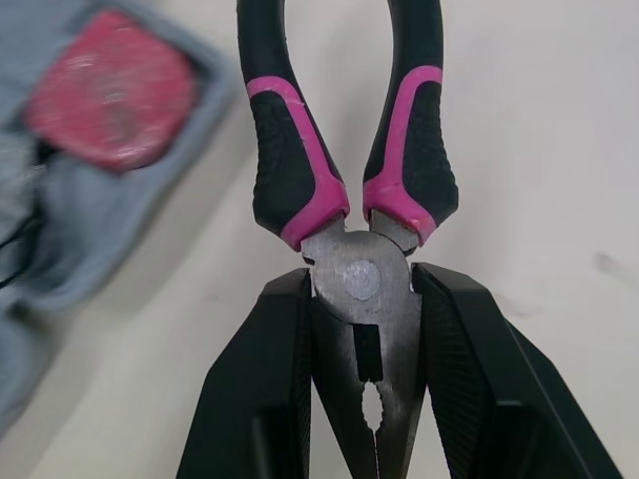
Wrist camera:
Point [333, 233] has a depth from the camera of 0.088 m.
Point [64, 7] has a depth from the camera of 0.191 m.
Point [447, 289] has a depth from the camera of 0.076 m.
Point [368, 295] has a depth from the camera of 0.084 m.
